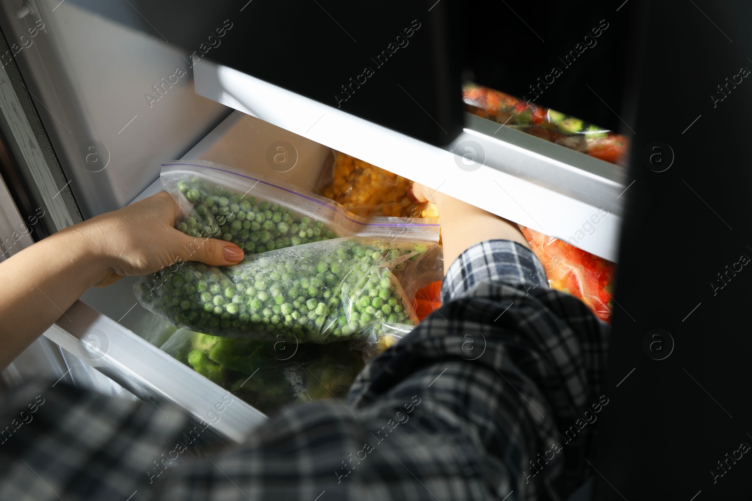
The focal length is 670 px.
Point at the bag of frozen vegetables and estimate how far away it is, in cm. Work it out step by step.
Position in the image: (283, 262)
Endpoints: (141, 278), (416, 260)
Apparent size = sqrt((416 - 141)^2 + (278 - 260)^2) = 276 px
True size ≈ 23.0 cm
Distance from the camera = focal length * true size / apparent size = 670 * 23.0 / 276 = 55.8 cm
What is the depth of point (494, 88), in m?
0.440
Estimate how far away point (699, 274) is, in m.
0.315
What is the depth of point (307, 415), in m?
0.317
